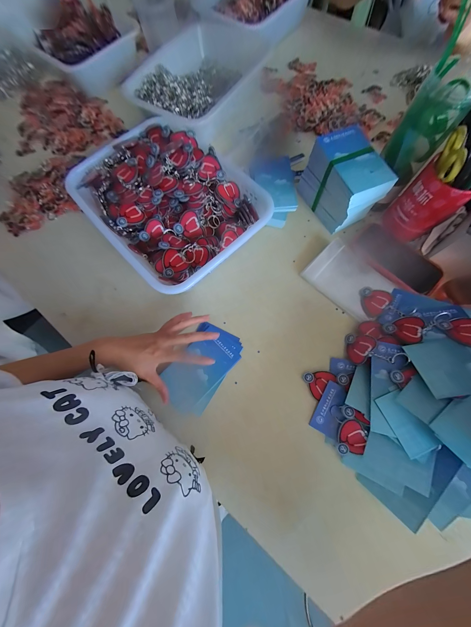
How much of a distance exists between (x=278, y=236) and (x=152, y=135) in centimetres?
32.7

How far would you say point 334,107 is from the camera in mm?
537

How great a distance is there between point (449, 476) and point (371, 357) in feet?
0.580

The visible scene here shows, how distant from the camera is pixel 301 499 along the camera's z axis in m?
0.306

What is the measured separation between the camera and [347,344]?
0.368m

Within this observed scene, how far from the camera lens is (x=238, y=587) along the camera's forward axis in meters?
0.231

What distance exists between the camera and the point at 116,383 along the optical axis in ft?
0.942

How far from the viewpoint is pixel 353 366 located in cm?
35.3

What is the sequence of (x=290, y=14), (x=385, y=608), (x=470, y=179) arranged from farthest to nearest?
(x=290, y=14) → (x=470, y=179) → (x=385, y=608)

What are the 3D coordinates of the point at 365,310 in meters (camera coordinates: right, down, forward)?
(0.239, -0.005, 0.384)

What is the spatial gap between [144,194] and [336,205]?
365 millimetres

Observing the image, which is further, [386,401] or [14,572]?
[386,401]

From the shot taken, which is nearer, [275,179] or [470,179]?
[470,179]

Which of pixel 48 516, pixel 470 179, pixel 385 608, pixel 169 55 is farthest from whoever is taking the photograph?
pixel 169 55

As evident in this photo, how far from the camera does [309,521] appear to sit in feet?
0.961

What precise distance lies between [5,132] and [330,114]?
0.949 m

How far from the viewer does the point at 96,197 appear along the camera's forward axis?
41.8 centimetres

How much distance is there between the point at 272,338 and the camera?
0.390 meters

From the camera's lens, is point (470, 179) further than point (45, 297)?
No

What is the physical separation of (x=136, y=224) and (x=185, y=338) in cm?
25.1

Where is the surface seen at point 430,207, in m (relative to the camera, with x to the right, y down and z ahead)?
(0.329, -0.180, 0.354)

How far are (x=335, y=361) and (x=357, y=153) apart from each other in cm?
36.2

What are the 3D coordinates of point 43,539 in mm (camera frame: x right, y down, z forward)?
(-118, 139, 128)
